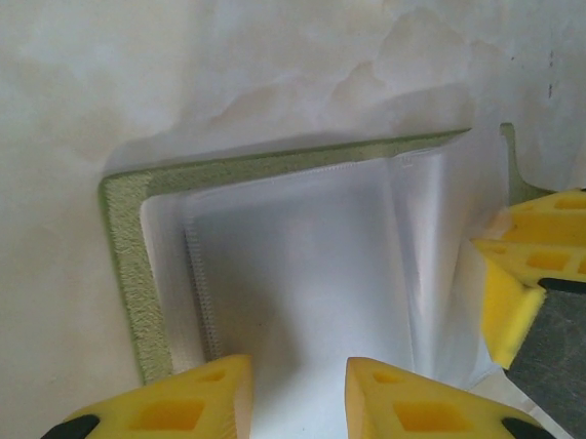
**Question:** Less than 2 inches between the lens and the point at (228, 169)?
(A) Yes (B) No
**Answer:** B

**Question:** closer to camera: the point at (363, 62) or the point at (191, 256)?
(A) the point at (191, 256) (B) the point at (363, 62)
**Answer:** A

**Question:** Could you estimate how far the point at (244, 137) is from the camera?
(A) 7 inches (B) 4 inches (C) 13 inches
**Answer:** B

